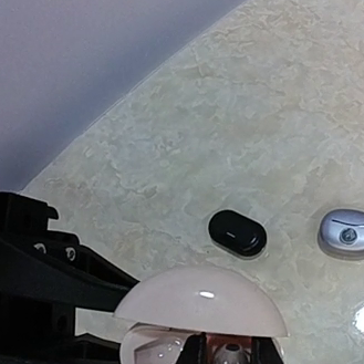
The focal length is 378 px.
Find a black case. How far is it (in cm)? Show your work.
Pixel: (236, 232)
Endpoints: (209, 220), (264, 247)
Size in pixels = sqrt((264 - 209)^2 + (247 - 220)^2) = 61 px
Actual size: about 6.6 cm
Depth = focal length * actual size / size in pixels = 378 * 6.6 / 61 = 40.9 cm
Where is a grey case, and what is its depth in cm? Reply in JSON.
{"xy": [350, 232], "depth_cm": 35.4}
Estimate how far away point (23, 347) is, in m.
0.12
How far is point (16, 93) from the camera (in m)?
0.49
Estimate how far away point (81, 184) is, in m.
0.51
